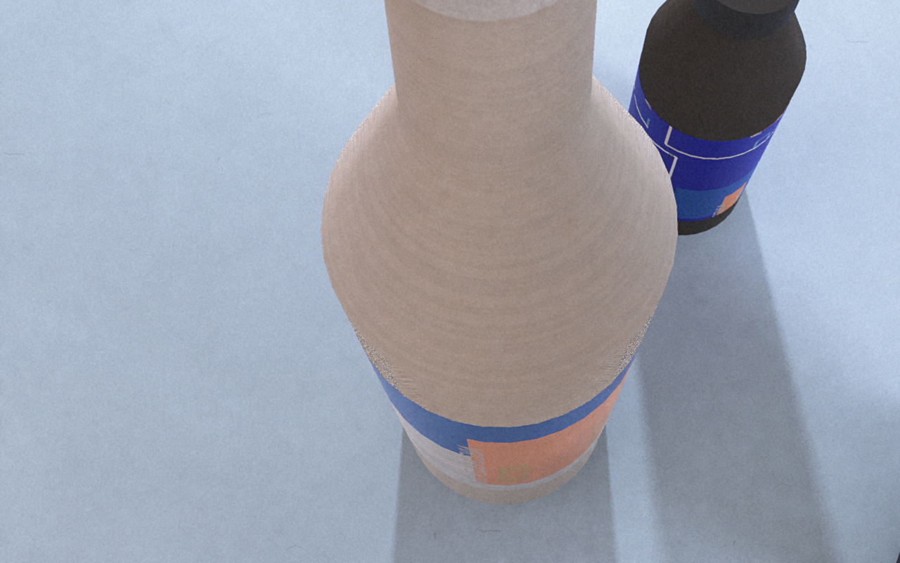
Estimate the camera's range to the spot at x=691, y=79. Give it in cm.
Around 31.7 centimetres
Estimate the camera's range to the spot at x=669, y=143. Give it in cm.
Around 34.8 centimetres
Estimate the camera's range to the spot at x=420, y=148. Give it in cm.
Around 16.5 centimetres
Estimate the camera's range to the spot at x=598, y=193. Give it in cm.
Around 18.0 centimetres
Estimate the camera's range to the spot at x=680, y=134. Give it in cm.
Around 33.9 centimetres
